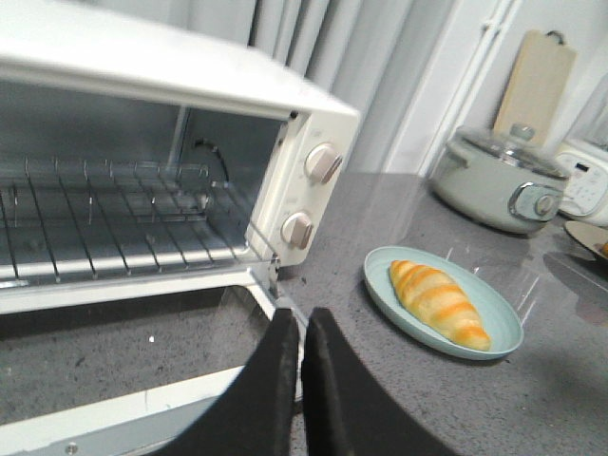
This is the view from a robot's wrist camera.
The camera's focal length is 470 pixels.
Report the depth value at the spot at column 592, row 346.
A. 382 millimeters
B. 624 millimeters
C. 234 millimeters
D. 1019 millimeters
B
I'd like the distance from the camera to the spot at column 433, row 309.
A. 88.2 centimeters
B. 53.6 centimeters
B
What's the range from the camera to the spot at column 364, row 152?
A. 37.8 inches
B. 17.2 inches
A
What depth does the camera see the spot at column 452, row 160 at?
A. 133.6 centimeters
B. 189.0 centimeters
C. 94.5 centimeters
C
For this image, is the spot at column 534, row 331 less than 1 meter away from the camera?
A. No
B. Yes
B
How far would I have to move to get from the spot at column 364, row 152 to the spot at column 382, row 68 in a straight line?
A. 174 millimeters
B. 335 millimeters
A
